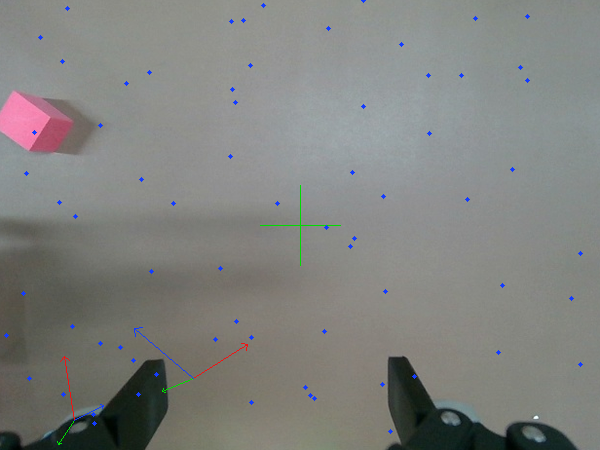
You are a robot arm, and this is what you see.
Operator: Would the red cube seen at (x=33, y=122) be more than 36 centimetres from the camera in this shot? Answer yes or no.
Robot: yes
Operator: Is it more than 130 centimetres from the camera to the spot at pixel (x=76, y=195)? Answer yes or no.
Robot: no
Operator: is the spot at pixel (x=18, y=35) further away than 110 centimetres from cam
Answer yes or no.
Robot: no
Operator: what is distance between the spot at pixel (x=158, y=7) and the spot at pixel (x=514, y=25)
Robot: That's roughly 53.7 centimetres.
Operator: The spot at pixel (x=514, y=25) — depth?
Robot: The camera is 56.4 centimetres from the spot at pixel (x=514, y=25).
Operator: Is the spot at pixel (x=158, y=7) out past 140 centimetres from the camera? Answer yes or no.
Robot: no
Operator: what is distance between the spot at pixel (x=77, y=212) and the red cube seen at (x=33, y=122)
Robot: It comes to 15.3 centimetres.
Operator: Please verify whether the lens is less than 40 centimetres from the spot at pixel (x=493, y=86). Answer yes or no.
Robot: no
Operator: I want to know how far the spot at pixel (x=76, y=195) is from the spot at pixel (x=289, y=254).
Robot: Just about 35.6 centimetres.
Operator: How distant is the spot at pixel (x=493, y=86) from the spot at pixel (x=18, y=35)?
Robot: I get 72.4 centimetres.
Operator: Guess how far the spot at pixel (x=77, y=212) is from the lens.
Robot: Close to 60.9 centimetres.
